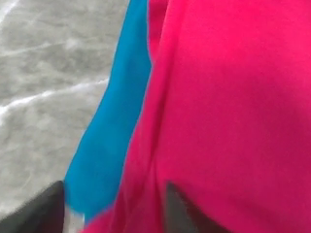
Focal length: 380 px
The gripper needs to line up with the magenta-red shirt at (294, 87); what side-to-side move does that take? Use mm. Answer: 76 mm to the right
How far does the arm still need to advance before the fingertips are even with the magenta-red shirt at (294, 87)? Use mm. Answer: 41 mm
